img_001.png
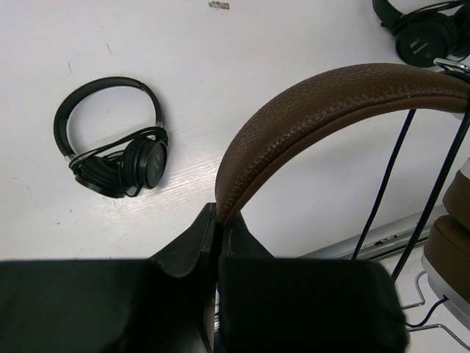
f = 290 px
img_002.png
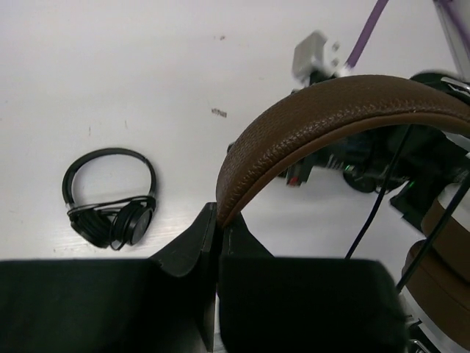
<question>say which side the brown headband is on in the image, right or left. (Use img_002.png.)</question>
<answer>Right</answer>
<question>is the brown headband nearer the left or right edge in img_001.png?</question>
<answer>Right</answer>
